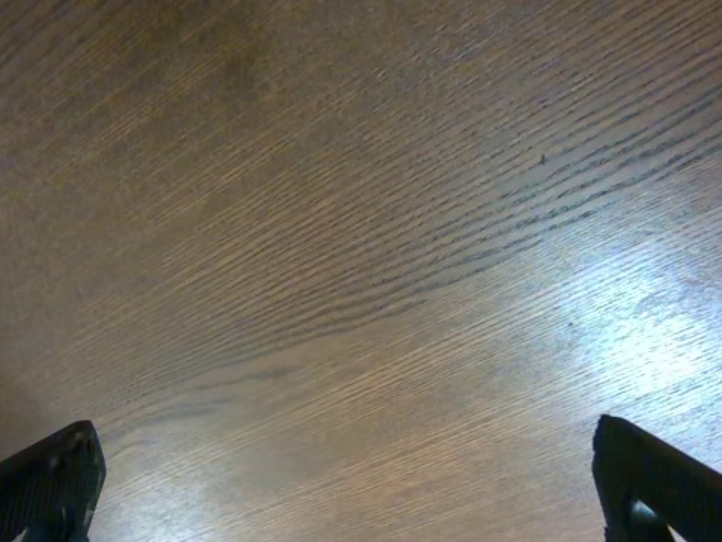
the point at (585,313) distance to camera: 231 millimeters.
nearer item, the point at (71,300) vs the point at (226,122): The point at (226,122).
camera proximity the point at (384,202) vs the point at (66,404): The point at (384,202).
